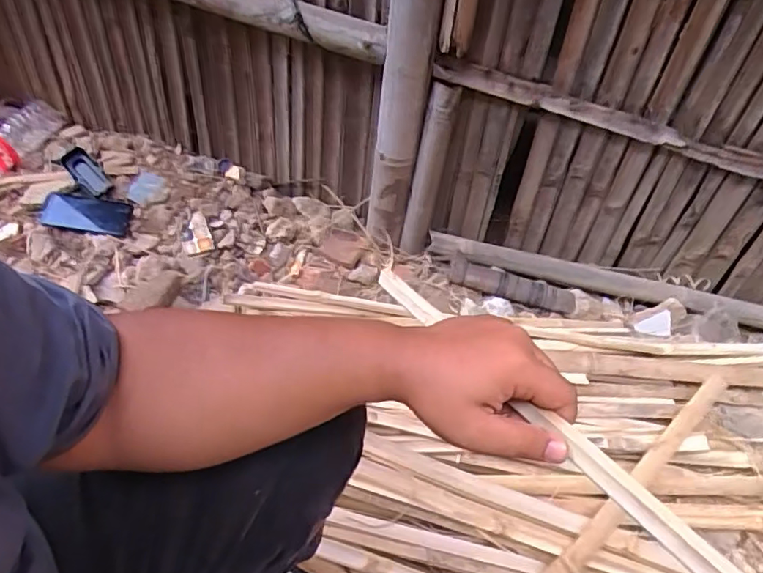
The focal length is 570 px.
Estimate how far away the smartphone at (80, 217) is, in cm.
108.9
